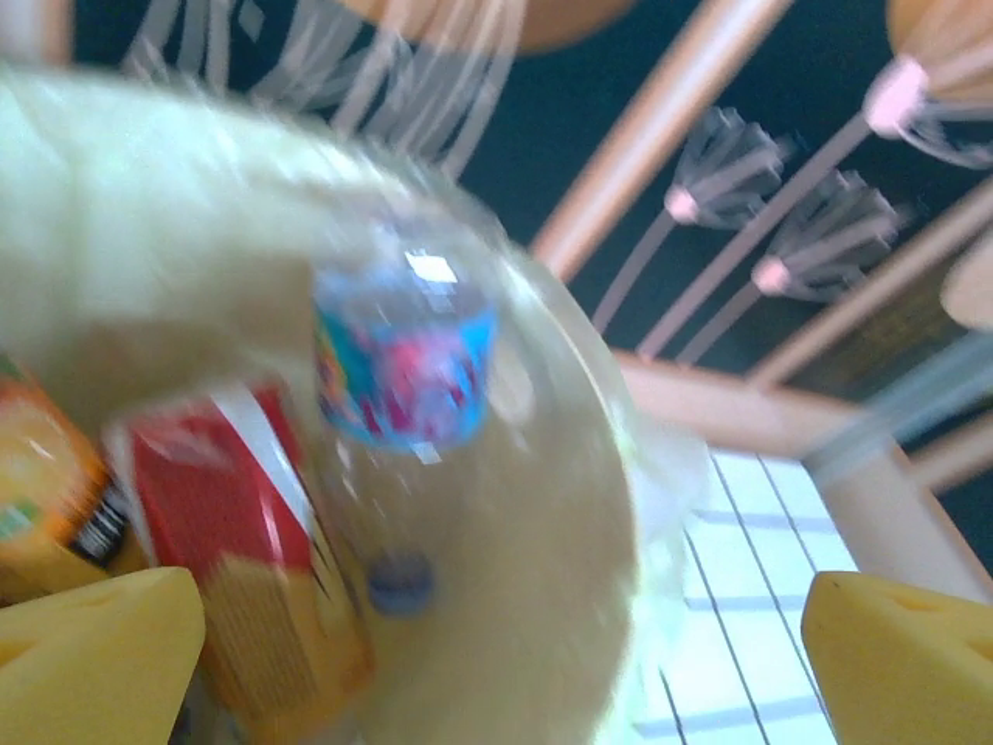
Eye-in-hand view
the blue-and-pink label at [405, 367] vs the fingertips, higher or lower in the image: higher
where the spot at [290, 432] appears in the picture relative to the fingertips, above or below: above
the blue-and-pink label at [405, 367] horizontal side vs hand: left
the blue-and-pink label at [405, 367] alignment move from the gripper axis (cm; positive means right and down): [-3.3, 2.2]
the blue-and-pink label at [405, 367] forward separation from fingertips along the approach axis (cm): 12.8
